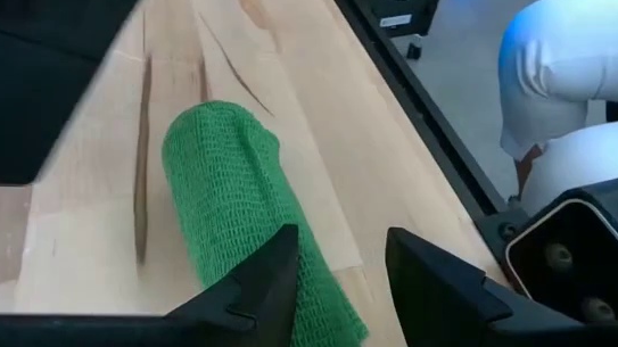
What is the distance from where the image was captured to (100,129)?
170 millimetres

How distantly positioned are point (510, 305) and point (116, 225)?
0.137 metres

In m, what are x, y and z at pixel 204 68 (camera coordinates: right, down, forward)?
(-0.056, -0.056, 0.197)

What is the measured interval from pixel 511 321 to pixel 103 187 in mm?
153

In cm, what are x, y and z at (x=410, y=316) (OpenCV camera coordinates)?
(2.4, 3.4, 8.6)

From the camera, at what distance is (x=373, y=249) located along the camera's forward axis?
0.142 metres

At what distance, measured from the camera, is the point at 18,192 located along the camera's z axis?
0.149 m

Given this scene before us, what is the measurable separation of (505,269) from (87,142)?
0.183 meters

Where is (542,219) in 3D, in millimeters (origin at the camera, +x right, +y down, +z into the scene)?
(73, 14, 116)

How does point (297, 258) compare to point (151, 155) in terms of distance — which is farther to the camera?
point (151, 155)

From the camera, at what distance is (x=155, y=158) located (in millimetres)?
162

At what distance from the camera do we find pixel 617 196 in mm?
99

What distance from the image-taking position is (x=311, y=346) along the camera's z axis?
0.314ft

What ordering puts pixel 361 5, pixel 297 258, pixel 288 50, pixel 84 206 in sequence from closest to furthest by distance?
pixel 297 258 < pixel 84 206 < pixel 288 50 < pixel 361 5

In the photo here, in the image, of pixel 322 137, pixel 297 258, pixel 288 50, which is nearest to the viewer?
pixel 297 258

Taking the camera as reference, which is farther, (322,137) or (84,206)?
(322,137)

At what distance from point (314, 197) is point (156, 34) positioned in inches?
5.52

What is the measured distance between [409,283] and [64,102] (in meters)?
0.099

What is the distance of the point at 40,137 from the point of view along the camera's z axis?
0.094m

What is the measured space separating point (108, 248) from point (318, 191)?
85 millimetres

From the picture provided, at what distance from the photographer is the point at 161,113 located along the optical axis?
0.177 meters

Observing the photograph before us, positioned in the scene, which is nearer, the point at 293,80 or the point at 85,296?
the point at 85,296

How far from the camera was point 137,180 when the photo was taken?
155 millimetres
